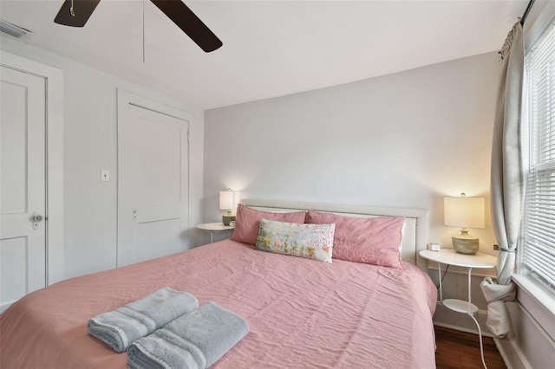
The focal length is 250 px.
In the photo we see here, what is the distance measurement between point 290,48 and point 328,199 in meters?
1.55

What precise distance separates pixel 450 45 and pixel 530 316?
1.96m

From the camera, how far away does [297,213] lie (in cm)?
259

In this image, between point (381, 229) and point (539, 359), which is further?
point (381, 229)

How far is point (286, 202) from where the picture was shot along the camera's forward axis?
9.77ft

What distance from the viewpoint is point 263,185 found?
321cm

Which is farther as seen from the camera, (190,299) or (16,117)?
(16,117)

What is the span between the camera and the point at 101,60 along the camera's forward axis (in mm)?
2270

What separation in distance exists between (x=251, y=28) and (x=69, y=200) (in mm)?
2221

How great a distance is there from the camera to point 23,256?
2049 millimetres

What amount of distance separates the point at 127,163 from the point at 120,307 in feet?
6.41

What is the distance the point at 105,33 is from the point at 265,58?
124cm

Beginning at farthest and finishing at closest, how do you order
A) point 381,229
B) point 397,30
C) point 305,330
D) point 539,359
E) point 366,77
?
point 366,77, point 381,229, point 397,30, point 539,359, point 305,330

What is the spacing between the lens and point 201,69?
2424mm

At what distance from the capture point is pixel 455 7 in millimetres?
1557

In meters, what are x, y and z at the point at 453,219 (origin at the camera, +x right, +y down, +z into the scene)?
(1.40, 0.28, 1.96)

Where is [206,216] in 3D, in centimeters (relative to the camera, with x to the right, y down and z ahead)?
(-106, 48, 371)

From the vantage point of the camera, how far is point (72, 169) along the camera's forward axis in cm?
231

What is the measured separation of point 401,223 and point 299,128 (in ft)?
5.01

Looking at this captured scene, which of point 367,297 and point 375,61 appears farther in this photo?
point 375,61

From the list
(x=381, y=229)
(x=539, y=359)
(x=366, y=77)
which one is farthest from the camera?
(x=366, y=77)

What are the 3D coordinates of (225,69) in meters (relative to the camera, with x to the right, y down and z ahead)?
(-0.51, -1.12, 2.41)

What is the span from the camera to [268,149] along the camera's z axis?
3.17 m
